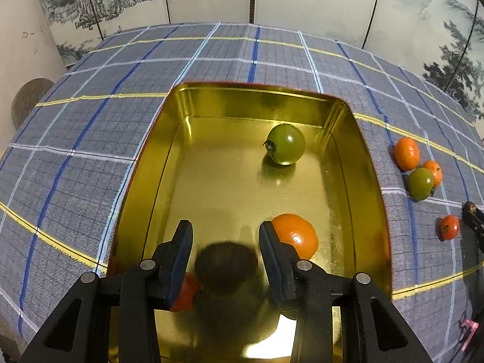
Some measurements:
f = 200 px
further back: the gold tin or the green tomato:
gold tin
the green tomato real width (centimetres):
3.6
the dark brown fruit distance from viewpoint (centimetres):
14.3
